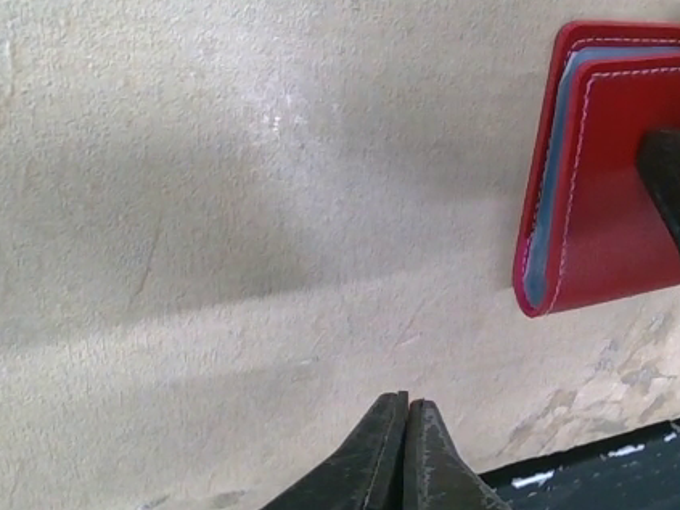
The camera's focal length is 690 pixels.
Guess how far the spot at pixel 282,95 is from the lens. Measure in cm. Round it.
15 centimeters.
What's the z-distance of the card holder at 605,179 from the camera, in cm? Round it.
17 centimeters.
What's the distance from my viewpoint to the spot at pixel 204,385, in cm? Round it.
18 centimeters.
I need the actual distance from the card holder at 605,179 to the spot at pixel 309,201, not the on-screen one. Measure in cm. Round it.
8 centimeters.
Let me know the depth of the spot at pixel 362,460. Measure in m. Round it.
0.10 meters.
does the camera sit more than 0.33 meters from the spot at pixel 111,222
No.
